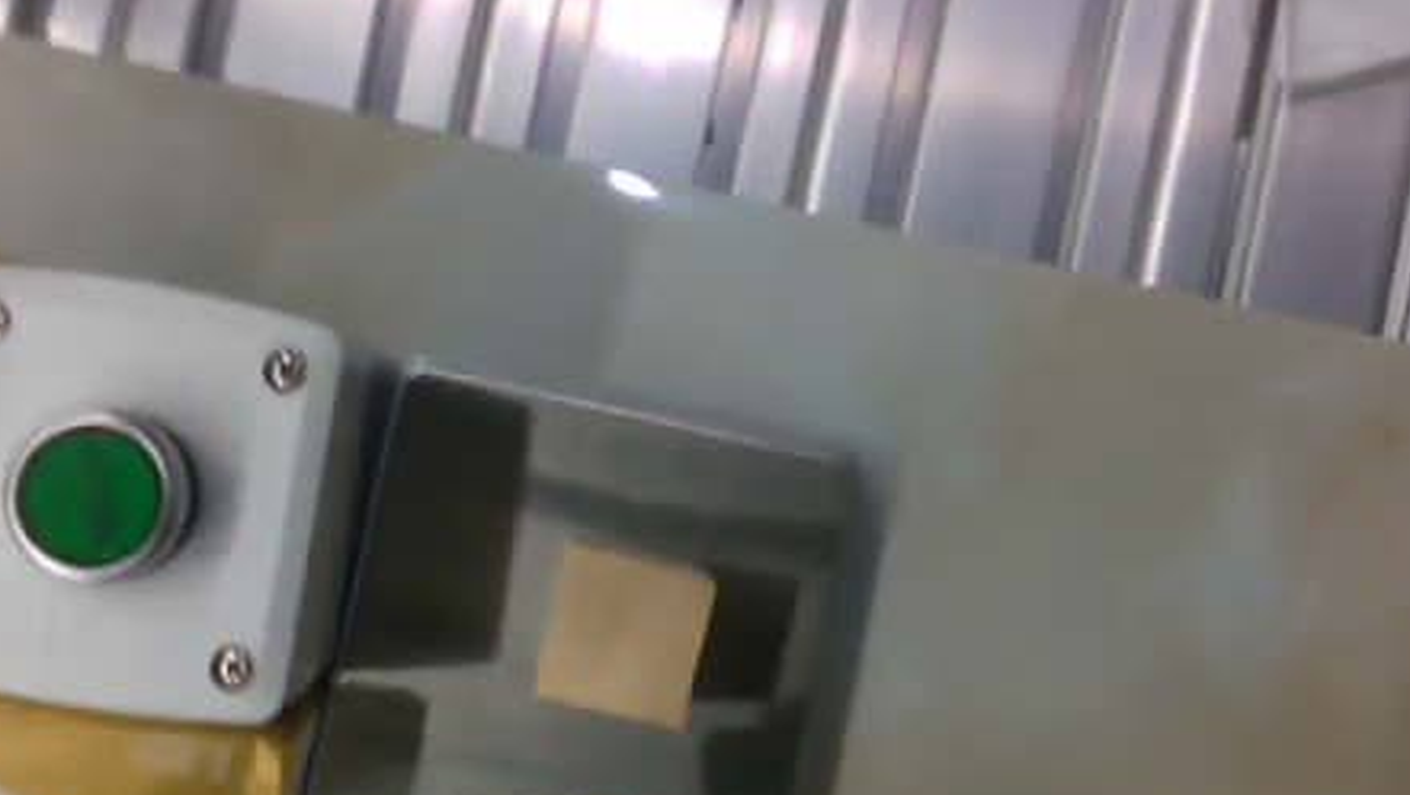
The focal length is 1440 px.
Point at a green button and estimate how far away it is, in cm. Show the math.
Position in the image: (88, 501)
Endpoints: (14, 496), (165, 496)
Size in the image = 165 - 14 = 151 px
True size ≈ 2.5 cm
Distance = focal length · true size / size in the image = 1440 · 2.5 / 151 = 23.8 cm
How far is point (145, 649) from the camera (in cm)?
25.1
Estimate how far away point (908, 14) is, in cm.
33.6
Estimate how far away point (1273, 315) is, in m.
0.333
